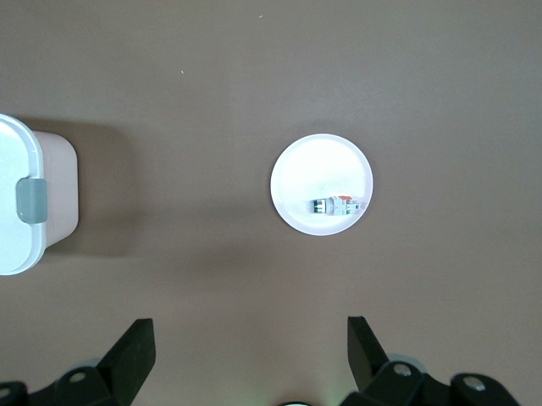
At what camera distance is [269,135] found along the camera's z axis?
1.952 ft

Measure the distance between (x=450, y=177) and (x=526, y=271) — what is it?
0.24 m

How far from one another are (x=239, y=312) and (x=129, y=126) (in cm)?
41.2

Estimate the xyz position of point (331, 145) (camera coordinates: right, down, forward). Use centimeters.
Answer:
(10.5, -10.5, 58.9)

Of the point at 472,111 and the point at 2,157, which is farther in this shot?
the point at 472,111

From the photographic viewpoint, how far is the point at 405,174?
0.60 meters

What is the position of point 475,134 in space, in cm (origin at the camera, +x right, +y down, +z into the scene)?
(36.6, -12.7, 58.8)

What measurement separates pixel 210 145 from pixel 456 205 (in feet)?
1.55

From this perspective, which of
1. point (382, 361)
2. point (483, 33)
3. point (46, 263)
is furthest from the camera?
point (46, 263)

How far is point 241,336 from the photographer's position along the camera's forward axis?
0.66m

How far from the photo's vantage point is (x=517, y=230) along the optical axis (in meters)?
0.61

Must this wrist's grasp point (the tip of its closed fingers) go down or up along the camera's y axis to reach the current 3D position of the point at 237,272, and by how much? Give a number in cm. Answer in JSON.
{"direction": "down", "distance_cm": 7.3}

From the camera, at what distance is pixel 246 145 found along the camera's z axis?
0.60m

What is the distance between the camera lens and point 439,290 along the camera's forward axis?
0.64 metres

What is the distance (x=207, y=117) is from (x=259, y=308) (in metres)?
0.38

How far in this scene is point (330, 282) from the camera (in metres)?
0.64

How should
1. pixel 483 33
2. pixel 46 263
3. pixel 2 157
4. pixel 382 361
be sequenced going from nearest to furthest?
pixel 382 361 < pixel 2 157 < pixel 483 33 < pixel 46 263

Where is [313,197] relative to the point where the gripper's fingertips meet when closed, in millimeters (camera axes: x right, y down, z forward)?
(86, -72, 444)

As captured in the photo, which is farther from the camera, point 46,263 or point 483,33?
point 46,263

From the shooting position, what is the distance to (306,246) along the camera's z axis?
62.7 centimetres

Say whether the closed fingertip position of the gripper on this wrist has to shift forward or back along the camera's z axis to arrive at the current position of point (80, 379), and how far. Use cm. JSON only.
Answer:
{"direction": "back", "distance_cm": 6.2}

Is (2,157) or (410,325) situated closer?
(2,157)

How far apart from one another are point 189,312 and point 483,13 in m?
0.76

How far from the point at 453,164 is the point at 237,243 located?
426 millimetres

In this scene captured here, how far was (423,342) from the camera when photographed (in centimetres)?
65.4

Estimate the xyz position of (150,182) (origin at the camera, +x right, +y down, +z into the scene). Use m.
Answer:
(-0.229, -0.041, 0.612)

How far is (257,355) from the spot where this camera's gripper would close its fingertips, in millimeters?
560
